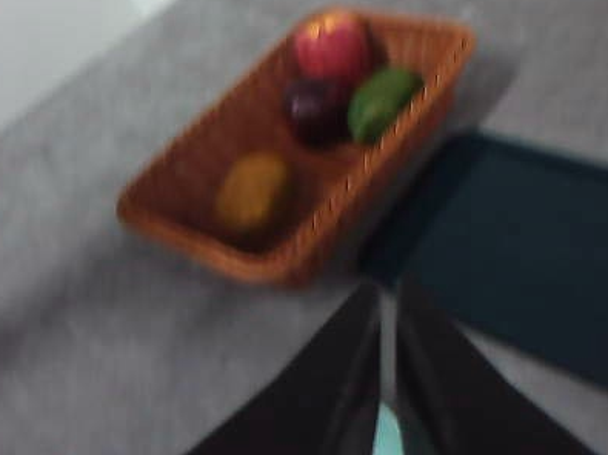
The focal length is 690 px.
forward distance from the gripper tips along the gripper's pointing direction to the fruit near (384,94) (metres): 0.431
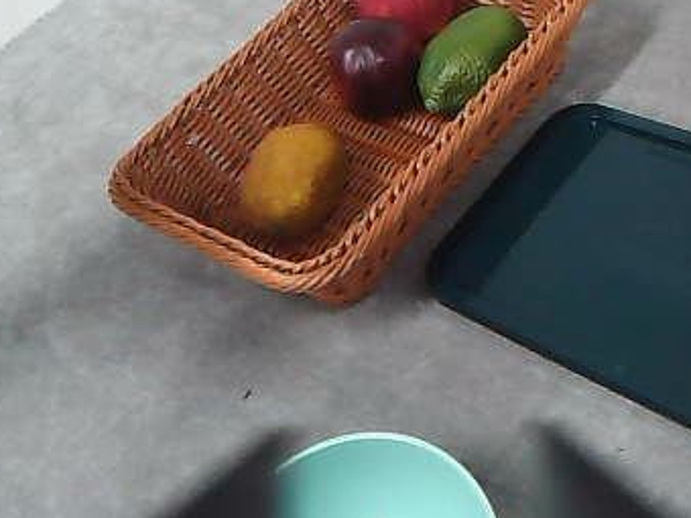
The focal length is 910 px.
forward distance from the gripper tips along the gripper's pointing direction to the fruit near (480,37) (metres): 0.441
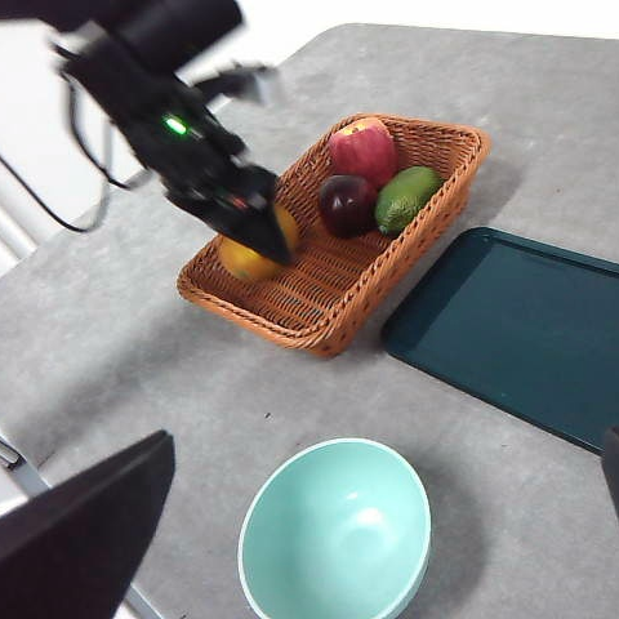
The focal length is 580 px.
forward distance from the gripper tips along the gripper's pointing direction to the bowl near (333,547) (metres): 0.202
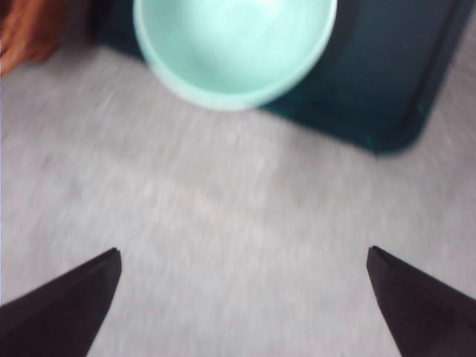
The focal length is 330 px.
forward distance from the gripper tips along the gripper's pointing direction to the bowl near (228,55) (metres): 0.163
